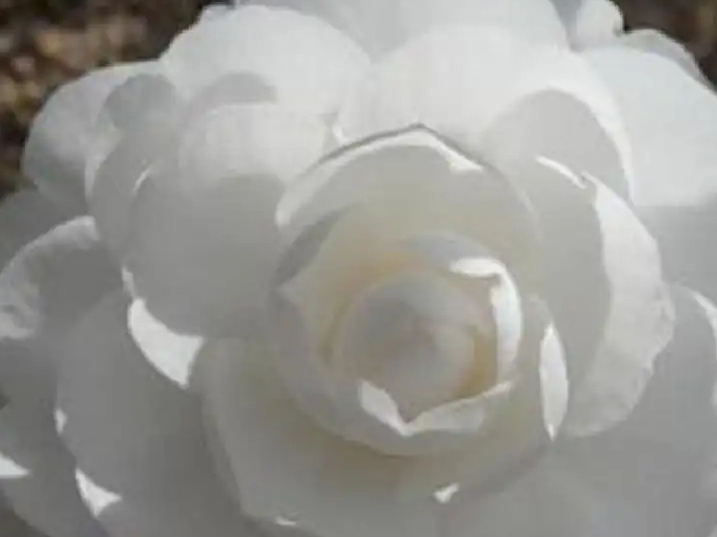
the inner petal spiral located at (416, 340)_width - 1.5cm
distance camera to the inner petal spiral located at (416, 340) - 31.0cm
